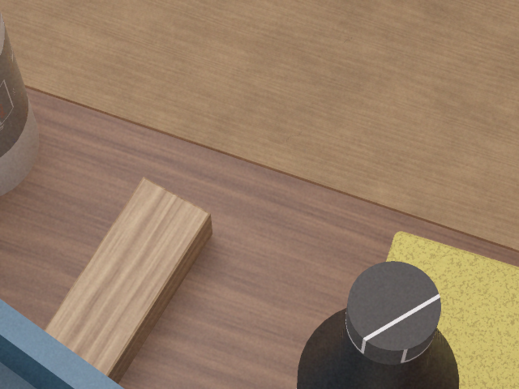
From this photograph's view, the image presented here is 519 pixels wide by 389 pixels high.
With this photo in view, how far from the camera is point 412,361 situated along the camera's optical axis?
1.888 ft

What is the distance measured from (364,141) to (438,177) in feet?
0.23

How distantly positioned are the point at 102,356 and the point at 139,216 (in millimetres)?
66

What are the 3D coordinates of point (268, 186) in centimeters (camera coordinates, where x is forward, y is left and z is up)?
(82.2, -0.4, 0.4)

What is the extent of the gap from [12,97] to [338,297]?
0.573 ft

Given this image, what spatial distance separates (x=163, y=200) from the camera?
2.589ft

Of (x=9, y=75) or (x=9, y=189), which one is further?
(x=9, y=189)

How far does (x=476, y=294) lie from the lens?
77.7cm

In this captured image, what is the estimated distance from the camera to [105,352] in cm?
76.4

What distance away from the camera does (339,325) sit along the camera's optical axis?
2.047 feet

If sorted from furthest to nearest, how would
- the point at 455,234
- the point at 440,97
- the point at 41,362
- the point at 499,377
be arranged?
the point at 440,97
the point at 455,234
the point at 499,377
the point at 41,362

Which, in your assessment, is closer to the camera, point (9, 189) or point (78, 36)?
point (9, 189)

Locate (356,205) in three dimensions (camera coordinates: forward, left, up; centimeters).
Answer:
(81.9, -4.5, -0.5)

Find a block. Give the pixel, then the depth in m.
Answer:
[130, 278], 0.776 m

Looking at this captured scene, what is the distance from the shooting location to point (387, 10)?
1.53 meters

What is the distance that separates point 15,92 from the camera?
0.76 m

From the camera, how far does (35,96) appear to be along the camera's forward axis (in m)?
0.84

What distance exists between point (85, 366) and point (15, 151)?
0.13 meters
